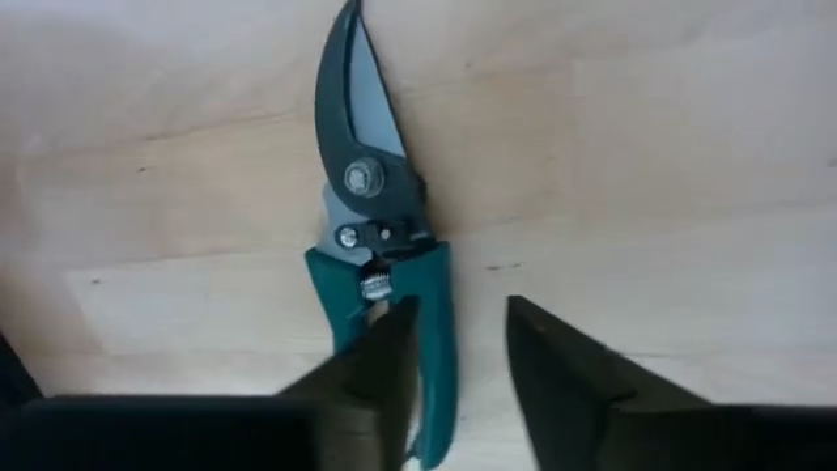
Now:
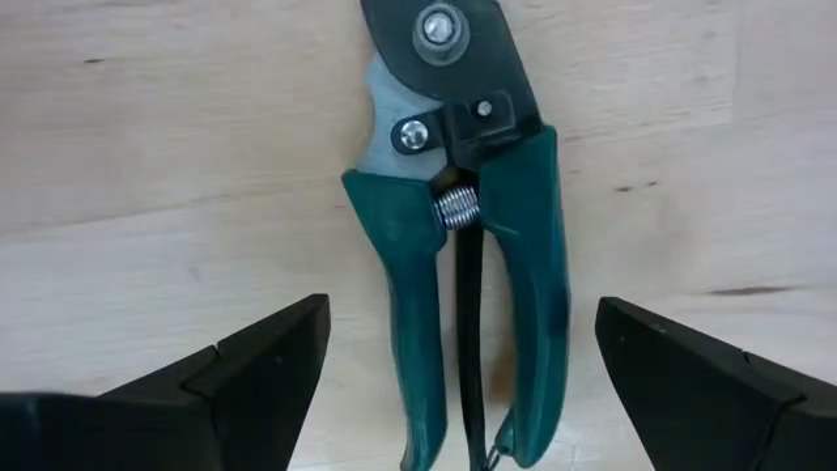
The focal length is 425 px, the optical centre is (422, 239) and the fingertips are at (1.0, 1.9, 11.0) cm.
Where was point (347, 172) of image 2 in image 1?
[308, 250]
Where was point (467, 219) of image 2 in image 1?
[382, 296]
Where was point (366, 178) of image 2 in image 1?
[320, 257]
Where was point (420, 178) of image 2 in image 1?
[355, 263]
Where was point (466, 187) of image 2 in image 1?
[383, 274]
